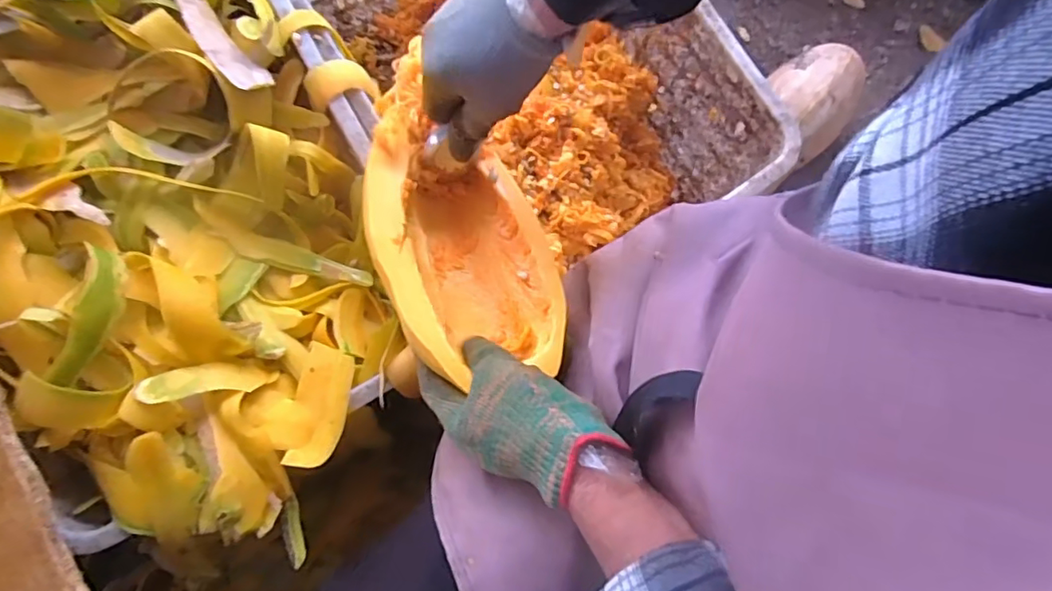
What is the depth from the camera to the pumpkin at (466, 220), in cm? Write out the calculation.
Opposite edges: (410, 44), (554, 376)
Actual size across the view ≈ 25.9 cm
Size in the image = √((554 - 410)² + (376 - 44)²) = 362 px
Focal length ≈ 570 px
Depth = focal length × actual size / size in the image = 570 × 25.9 / 362 = 40.8 cm
